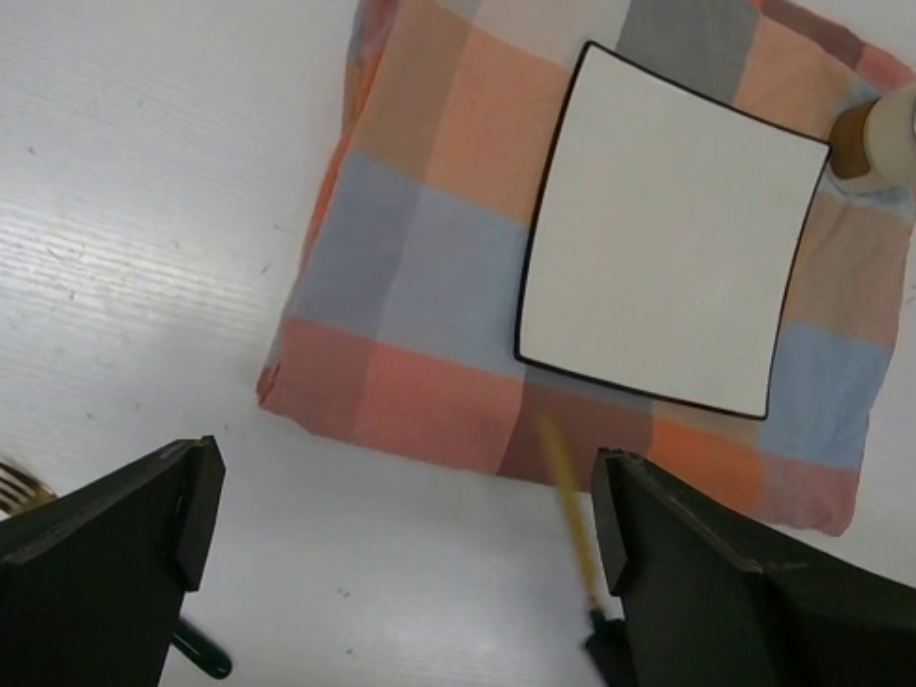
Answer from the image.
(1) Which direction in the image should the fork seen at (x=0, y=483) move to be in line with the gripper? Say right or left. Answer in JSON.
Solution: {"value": "right"}
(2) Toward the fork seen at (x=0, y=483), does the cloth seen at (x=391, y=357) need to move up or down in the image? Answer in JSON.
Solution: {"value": "down"}
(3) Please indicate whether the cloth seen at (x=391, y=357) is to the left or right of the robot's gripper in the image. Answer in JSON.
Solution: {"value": "left"}
